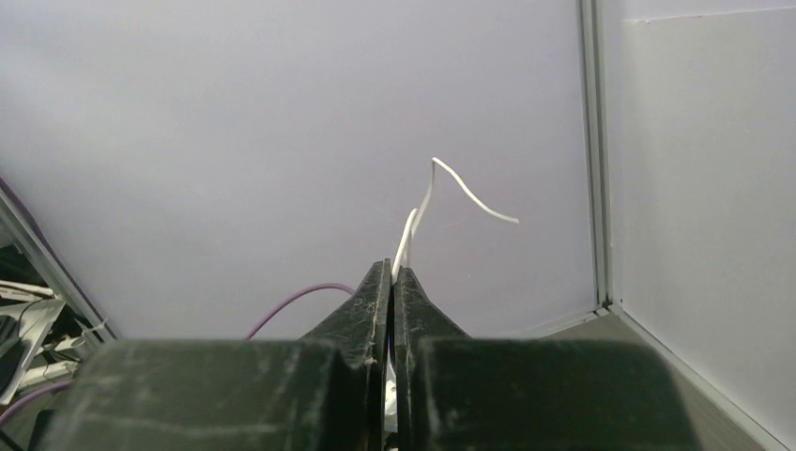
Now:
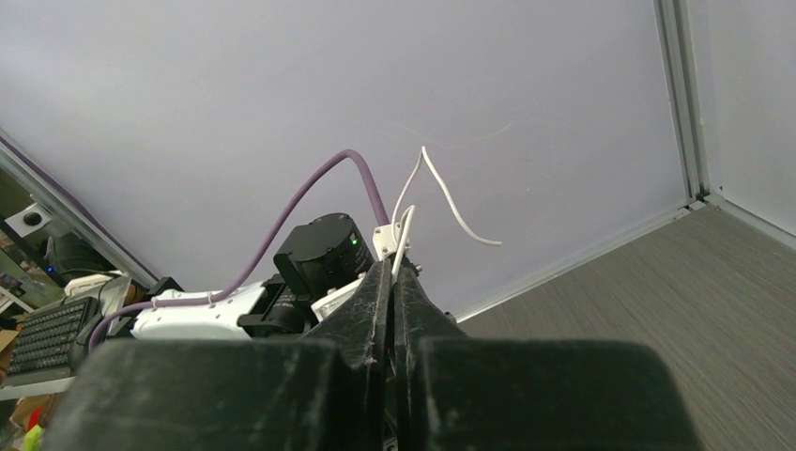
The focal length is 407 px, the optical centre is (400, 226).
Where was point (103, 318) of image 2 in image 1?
[21, 341]
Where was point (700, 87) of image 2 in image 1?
[613, 218]
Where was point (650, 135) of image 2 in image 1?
[572, 248]
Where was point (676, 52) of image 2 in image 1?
[598, 188]
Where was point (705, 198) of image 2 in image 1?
[609, 307]
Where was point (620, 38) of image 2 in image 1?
[559, 169]
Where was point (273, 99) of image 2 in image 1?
[262, 158]
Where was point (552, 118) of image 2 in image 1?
[498, 220]
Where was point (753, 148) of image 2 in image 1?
[646, 275]
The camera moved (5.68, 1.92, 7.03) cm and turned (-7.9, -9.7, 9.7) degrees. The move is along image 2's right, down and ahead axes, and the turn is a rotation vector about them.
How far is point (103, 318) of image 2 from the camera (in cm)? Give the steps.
Same point in image 1: (21, 341)
Lens distortion: small
Corrected for the turn = (21, 341) rotated by (7.9, 9.7, -9.7) degrees = (158, 319)
Parallax in x = 158 - 103 = 55 px
Pixels from centre = 158 - 400 = -242 px
Depth = (focal length * move right - pixels from centre * move ahead) / parallax = (407 * 5.68 - (-242) * 7.03) / 55 = (2311.76 - (-1701.26)) / 55 = 4013.02 / 55 = 73.0 cm
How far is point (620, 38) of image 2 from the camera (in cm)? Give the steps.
Same point in image 1: (559, 169)
Lens distortion: small
Corrected for the turn = (559, 169) rotated by (7.9, 9.7, -9.7) degrees = (633, 67)
Parallax in y = 67 - 38 = 29 px
Pixels from centre = 67 - 226 = -159 px
Depth = (focal length * move down - pixels from centre * move ahead) / parallax = (407 * 1.92 - (-159) * 7.03) / 29 = (781.44 - (-1117.77)) / 29 = 1899.21 / 29 = 65.5 cm
